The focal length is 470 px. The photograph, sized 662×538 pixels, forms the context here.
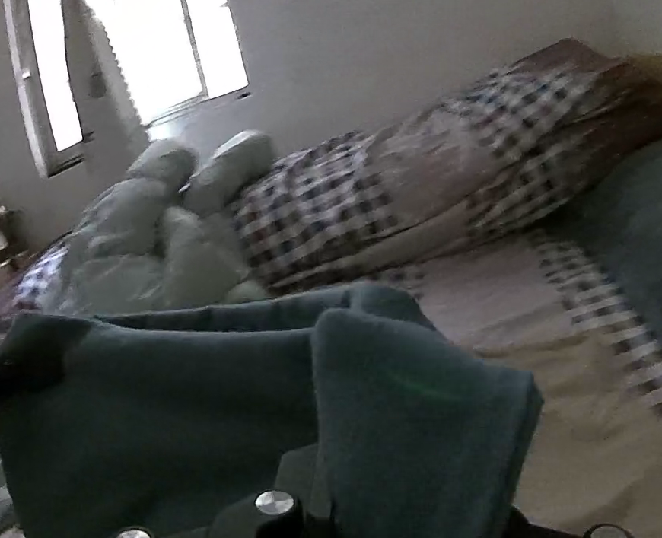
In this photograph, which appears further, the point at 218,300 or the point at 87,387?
the point at 218,300

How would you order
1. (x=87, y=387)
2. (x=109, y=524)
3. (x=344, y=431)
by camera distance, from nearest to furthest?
(x=344, y=431) < (x=109, y=524) < (x=87, y=387)

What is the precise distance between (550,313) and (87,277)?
2.573 feet

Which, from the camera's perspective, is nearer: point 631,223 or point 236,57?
point 631,223

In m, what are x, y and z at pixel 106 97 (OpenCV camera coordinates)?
(-0.761, -0.575, 1.370)

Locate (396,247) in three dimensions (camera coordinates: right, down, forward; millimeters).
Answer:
(131, -43, 929)

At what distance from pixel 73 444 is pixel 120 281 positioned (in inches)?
25.40

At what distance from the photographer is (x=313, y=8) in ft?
4.069

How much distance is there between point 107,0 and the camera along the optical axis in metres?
1.332

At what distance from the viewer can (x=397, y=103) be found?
4.255 feet

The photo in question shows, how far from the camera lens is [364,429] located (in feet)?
0.278

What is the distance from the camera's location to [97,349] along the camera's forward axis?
0.169 meters

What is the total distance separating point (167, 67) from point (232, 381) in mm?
1620

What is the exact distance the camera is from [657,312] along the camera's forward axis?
1.664 feet

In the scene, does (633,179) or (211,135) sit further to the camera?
(211,135)

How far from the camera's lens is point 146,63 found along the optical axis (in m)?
1.465

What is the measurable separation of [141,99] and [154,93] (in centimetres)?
8.4

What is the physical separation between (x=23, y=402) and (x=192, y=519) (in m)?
0.097

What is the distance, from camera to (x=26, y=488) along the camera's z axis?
0.139 m

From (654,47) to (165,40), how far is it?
1523mm

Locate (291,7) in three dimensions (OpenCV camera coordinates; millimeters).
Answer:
(-133, -787, 1249)

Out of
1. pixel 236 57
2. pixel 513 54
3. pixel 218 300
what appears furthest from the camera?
pixel 236 57

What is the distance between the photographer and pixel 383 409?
0.087m
